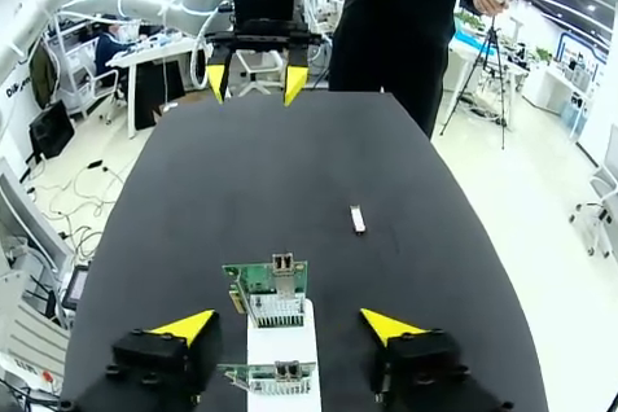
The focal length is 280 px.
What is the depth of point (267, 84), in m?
2.354
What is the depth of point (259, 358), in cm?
28.3
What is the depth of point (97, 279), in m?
0.353
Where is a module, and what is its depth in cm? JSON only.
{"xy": [267, 290], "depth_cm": 22.7}
